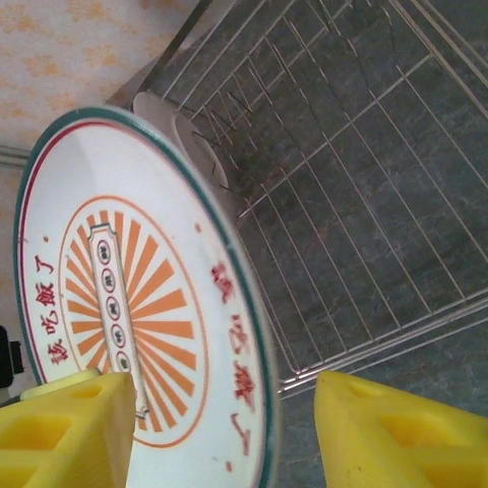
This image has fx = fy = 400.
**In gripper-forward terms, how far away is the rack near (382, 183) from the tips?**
12.3 inches

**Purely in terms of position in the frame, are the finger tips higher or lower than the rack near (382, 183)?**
Lower

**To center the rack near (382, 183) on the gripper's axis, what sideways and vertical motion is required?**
Right by 6.2 inches; down by 1.9 inches

